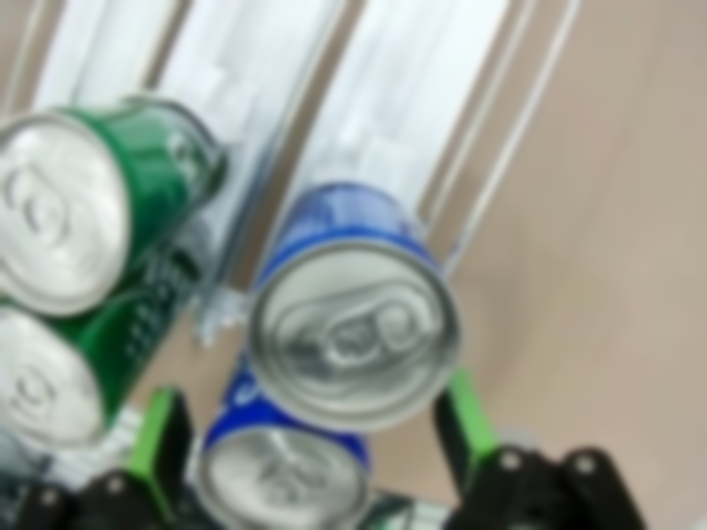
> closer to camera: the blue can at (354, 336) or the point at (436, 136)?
blue can at (354, 336)
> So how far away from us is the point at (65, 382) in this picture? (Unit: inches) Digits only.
4.3
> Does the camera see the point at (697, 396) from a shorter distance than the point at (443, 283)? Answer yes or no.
no
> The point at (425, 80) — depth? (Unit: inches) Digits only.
8.5
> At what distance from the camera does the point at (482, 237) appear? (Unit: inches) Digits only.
9.8
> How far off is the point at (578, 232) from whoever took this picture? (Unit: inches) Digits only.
9.9
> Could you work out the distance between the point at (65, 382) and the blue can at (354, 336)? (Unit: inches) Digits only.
3.2
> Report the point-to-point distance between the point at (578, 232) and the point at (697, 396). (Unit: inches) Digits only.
8.1
